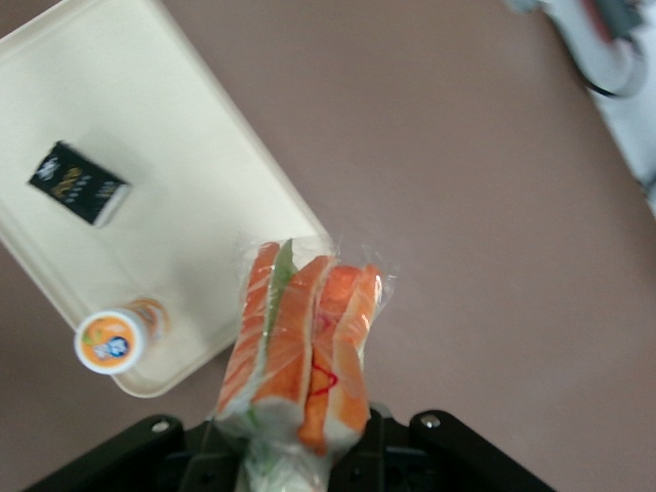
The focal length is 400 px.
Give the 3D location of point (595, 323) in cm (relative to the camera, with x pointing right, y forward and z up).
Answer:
(31.6, 47.1, -9.3)

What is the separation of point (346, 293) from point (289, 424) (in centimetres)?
5.0

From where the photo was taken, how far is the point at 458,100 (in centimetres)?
44.9

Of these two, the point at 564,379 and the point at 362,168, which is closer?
the point at 362,168

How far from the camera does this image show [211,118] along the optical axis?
41.9 centimetres

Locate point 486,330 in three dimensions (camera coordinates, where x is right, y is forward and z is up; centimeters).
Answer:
(17.8, 45.6, -9.7)

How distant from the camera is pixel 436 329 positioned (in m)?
0.450

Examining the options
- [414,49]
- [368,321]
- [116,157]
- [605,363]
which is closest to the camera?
[368,321]

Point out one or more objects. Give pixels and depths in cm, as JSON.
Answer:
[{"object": "sandwich", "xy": [300, 343], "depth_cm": 11.2}]

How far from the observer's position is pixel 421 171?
446mm

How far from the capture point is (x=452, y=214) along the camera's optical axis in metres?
0.450

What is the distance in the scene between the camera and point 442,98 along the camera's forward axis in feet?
1.465

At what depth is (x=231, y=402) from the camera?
0.100 m

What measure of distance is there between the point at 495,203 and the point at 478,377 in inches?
8.00

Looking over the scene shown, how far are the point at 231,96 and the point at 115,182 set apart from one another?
0.148 m

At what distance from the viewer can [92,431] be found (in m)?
0.411

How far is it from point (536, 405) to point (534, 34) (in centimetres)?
43.7

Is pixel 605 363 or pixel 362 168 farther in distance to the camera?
pixel 605 363
